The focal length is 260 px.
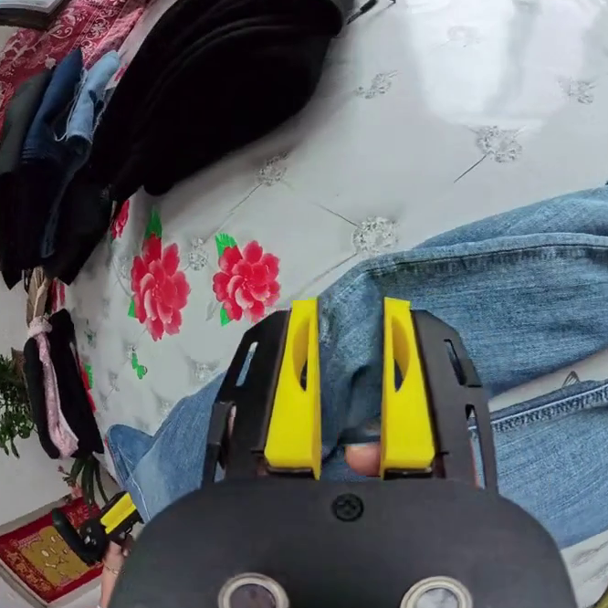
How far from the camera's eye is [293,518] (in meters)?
0.042

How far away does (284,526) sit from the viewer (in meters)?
0.040

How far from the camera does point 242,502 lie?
45 millimetres

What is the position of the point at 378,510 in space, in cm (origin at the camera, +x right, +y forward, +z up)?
(1.4, 4.1, -4.2)

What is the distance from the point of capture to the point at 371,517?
40mm

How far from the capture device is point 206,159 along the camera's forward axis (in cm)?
20.4

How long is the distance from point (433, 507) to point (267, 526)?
0.034 meters

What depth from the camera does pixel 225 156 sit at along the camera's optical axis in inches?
7.79

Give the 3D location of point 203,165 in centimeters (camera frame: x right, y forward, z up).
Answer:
(-9.6, 21.0, 12.6)

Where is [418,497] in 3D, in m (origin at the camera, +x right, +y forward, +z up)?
(0.023, 0.041, -0.041)

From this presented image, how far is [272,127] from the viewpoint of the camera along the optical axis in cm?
17.4

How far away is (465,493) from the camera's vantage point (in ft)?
0.128

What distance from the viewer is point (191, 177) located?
0.225 metres
